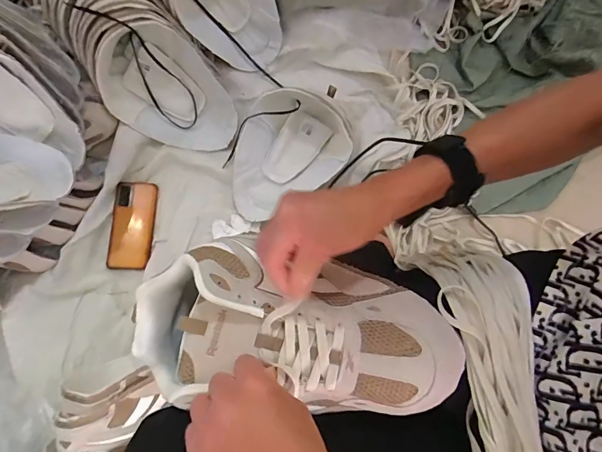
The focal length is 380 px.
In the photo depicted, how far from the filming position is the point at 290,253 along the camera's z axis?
0.277 m

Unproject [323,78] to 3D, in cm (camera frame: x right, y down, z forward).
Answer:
(4.6, -30.1, 77.9)

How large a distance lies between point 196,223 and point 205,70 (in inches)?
10.53

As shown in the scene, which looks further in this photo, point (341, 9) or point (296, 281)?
point (341, 9)

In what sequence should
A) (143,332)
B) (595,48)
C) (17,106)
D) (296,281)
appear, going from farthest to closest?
(595,48) → (17,106) → (143,332) → (296,281)

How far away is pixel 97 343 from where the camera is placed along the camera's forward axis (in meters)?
0.660

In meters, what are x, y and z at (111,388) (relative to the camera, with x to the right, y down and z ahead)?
(-0.250, 0.214, 0.504)

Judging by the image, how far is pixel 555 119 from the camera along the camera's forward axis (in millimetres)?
278

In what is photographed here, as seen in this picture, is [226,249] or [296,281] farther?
[226,249]

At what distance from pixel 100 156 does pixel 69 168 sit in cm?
13.2

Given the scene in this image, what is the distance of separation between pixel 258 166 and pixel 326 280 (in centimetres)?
42.2

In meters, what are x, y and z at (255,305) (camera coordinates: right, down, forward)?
(-0.036, 0.063, 0.302)

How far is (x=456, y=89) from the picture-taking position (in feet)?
2.500

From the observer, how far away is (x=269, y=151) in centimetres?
72.8

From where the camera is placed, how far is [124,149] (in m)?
0.703

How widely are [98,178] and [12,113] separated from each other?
0.166 m

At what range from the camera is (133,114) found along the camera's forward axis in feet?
2.313

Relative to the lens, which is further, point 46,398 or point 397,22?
point 397,22

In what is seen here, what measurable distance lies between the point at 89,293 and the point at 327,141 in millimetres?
516

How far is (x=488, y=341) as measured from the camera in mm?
311

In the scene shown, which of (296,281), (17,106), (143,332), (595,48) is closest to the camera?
(296,281)

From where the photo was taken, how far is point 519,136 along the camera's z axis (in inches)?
11.31

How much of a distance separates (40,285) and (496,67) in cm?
95.4
